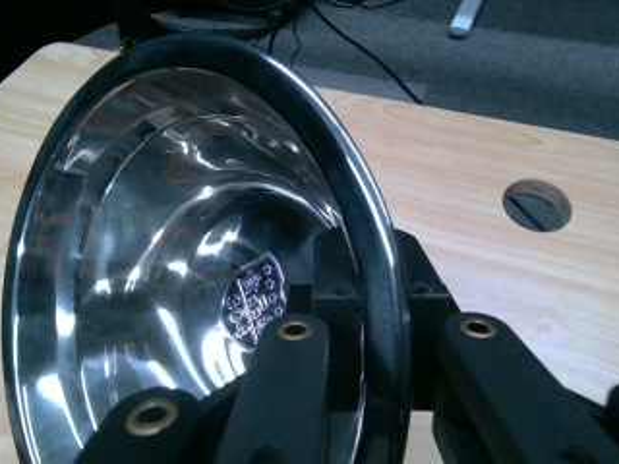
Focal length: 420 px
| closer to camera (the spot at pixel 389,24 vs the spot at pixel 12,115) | The spot at pixel 12,115 |
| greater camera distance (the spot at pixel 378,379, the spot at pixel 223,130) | The spot at pixel 223,130 |
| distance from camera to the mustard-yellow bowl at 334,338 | No mustard-yellow bowl in view |
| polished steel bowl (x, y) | 180,252 |
